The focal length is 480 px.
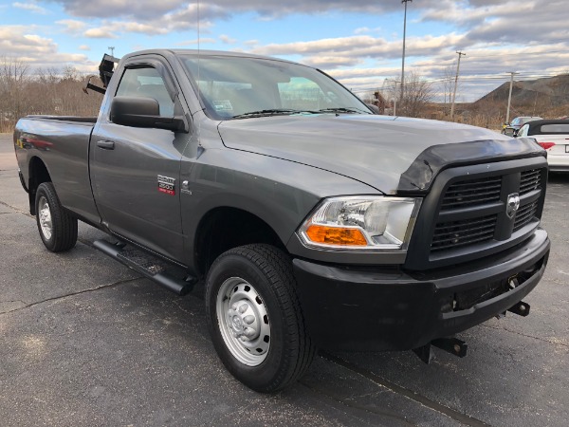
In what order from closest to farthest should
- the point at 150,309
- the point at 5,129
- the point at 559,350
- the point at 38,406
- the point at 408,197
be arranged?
the point at 408,197
the point at 38,406
the point at 559,350
the point at 150,309
the point at 5,129

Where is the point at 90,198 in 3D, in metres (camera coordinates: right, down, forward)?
(-1.72, -0.13, 4.30)

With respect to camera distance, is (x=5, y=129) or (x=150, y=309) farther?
(x=5, y=129)

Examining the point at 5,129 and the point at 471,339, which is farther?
the point at 5,129

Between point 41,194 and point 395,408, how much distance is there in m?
4.54

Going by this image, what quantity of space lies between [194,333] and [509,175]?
7.65ft

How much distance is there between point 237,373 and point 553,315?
268cm

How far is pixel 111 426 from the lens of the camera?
246 cm

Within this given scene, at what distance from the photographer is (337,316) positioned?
2.25 m

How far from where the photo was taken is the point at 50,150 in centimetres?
489

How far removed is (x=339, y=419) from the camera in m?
2.55

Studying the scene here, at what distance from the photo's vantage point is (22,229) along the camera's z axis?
658 cm

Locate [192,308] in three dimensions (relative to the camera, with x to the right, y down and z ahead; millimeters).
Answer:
(-750, 781, 3967)

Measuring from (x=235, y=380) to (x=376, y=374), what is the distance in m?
0.87

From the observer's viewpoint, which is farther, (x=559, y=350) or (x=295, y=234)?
(x=559, y=350)

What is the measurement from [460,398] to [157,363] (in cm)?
184

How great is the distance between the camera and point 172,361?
123 inches

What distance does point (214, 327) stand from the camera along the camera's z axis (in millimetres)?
2979

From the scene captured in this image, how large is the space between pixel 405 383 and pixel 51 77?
42.8 metres

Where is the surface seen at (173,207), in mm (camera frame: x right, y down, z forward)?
(-730, -40, 3172)

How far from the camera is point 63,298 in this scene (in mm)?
4133

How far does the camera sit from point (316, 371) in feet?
9.90

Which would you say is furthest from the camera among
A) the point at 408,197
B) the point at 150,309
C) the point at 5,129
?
the point at 5,129
